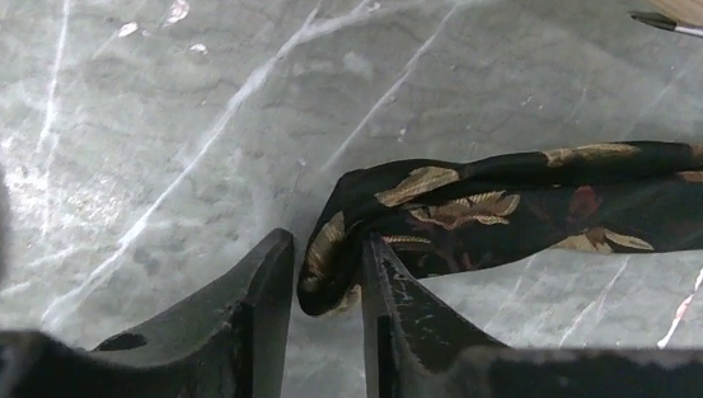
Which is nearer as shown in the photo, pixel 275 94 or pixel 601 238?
pixel 275 94

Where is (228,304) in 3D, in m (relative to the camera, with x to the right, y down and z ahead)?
(-0.021, 0.018, 0.092)

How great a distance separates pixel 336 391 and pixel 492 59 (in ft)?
0.370

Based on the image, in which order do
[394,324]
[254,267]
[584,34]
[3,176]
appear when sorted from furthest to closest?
[584,34] → [3,176] → [254,267] → [394,324]

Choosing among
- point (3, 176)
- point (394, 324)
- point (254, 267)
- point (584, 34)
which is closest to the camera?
point (394, 324)

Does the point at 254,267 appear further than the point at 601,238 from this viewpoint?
No

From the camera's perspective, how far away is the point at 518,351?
34 millimetres

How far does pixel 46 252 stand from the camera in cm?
14.6

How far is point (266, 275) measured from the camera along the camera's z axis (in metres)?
0.109

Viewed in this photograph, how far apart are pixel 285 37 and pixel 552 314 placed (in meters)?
0.125

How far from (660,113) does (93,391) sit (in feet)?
0.590

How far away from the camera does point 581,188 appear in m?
0.161

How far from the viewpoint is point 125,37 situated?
0.134 m

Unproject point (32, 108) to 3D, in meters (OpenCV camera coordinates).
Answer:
(-0.080, -0.023, 0.135)

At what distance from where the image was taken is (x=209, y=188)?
0.491 feet

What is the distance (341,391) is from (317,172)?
7.3cm

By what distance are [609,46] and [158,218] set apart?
0.459 ft

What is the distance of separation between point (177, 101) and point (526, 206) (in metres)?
0.101

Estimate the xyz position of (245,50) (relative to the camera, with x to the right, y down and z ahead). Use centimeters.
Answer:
(-2.7, -3.9, 14.1)

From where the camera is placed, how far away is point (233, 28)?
0.139 metres

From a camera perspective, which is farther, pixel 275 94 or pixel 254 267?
pixel 275 94

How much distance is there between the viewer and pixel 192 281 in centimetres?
15.6

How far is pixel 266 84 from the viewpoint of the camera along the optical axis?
0.475 ft
